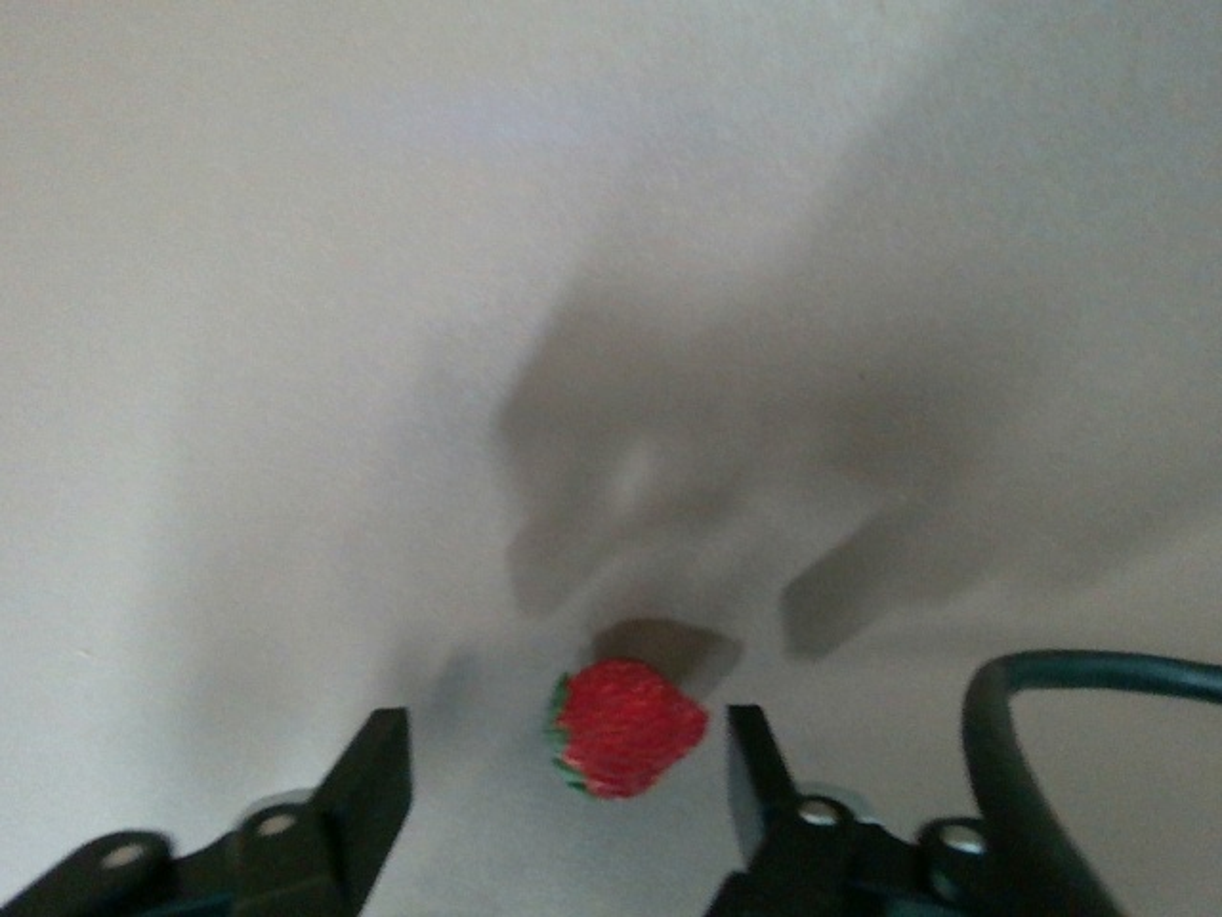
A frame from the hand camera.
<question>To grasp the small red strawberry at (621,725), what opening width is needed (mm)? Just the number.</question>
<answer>33</answer>
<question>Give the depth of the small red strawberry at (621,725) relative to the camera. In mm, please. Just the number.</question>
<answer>169</answer>
